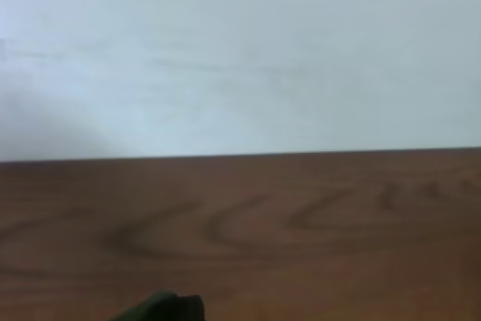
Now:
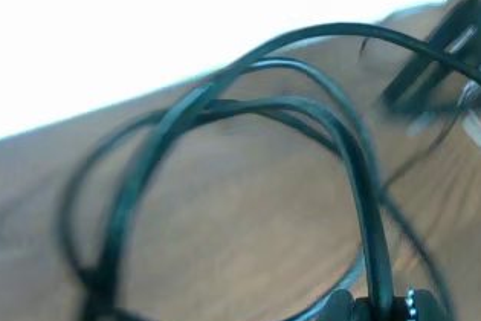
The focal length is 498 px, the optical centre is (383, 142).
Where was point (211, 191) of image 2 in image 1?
[364, 252]
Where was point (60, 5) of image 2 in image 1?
[314, 79]
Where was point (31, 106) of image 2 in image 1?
[258, 142]
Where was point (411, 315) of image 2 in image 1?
on the gripper
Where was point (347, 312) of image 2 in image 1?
on the gripper
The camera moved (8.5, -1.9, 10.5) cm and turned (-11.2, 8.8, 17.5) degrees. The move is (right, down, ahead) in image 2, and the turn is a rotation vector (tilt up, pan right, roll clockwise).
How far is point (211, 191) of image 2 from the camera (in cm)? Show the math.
In image 1: (364, 252)
Lens distortion: small
With the camera's turn undone = (364, 252) rotated by (11.2, -8.8, -17.5) degrees = (308, 167)
Parallax in x = 308 - 211 = 97 px
Pixels from centre = 308 - 383 = -75 px
Depth = (focal length * move right - pixels from centre * move ahead) / parallax = (498 * 8.5 - (-75) * 10.5) / 97 = (4233 - (-787.5)) / 97 = 5020.5 / 97 = 51.8 cm
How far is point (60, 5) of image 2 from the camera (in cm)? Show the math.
In image 1: (314, 79)
Lens distortion: too large to triangulate
Estimated depth ~ 43.7 cm
